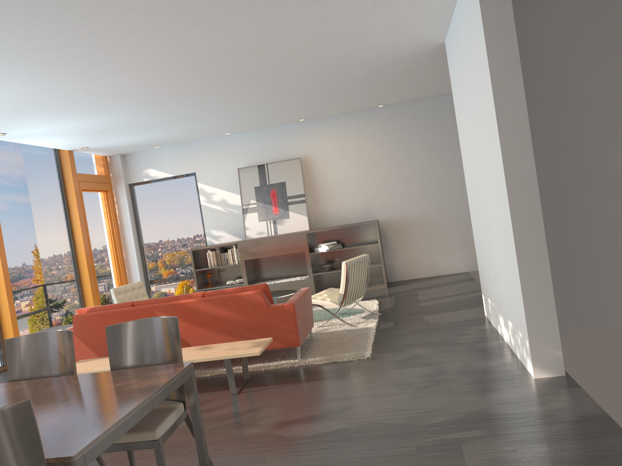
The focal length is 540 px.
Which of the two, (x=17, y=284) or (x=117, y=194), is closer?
(x=17, y=284)

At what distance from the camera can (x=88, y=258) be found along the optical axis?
925cm

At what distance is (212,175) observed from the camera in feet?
33.6

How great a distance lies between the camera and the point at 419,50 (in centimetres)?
630

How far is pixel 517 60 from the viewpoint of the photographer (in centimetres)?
388

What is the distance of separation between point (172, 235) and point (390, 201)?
4.26 meters

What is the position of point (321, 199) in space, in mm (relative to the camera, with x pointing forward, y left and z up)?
(9929, -196, 535)

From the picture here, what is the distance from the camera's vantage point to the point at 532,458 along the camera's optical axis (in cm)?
284

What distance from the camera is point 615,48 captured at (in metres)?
4.73

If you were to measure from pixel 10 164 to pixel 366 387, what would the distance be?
6498 millimetres

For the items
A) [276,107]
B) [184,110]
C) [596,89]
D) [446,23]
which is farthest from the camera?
[276,107]

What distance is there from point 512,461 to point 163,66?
4.61m

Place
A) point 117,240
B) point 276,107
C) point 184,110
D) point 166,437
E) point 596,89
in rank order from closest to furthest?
point 166,437 < point 596,89 < point 184,110 < point 276,107 < point 117,240

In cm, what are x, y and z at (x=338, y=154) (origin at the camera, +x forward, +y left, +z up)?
(984, -50, 135)

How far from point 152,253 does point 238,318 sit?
5.85 m

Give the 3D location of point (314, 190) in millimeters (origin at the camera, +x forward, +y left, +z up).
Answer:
(9944, -62, 704)

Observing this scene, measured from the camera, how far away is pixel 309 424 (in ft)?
12.4

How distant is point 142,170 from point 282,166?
2.82m

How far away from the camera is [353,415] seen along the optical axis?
380 centimetres

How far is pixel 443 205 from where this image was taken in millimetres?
9590

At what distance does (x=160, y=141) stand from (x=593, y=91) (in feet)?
23.3

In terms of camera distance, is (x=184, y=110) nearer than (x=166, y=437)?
No
